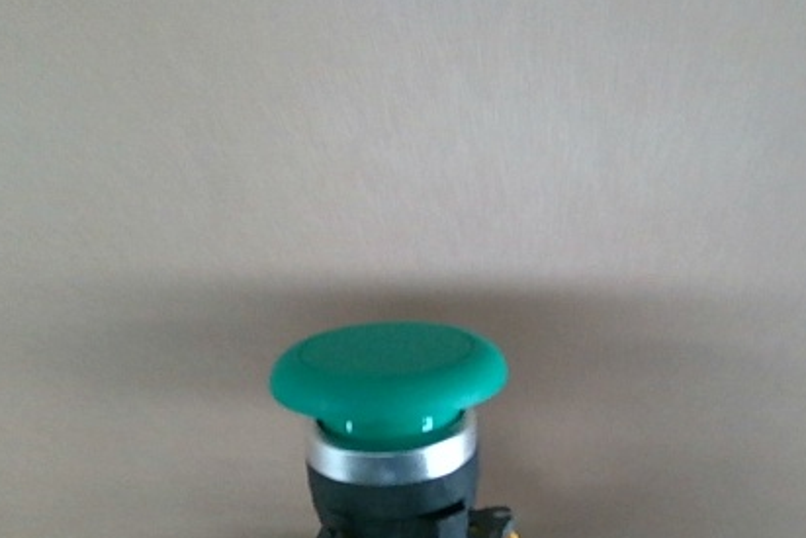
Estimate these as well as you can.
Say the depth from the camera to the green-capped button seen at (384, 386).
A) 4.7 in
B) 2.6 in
A) 4.7 in
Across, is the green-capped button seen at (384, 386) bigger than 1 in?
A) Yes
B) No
A) Yes
